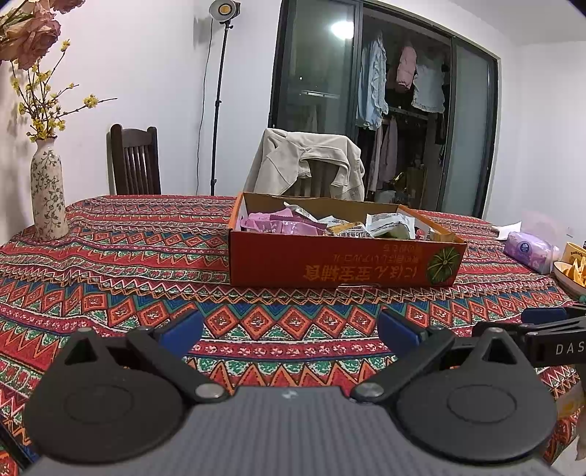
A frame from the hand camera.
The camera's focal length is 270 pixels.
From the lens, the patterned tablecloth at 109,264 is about 32 centimetres away.
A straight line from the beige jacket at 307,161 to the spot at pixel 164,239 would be 98 centimetres long.
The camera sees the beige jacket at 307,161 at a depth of 128 centimetres.
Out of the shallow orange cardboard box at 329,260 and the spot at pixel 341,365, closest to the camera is the spot at pixel 341,365.
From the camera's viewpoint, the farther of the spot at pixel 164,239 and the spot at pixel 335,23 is the spot at pixel 335,23.
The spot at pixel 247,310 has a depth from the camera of 27 centimetres.
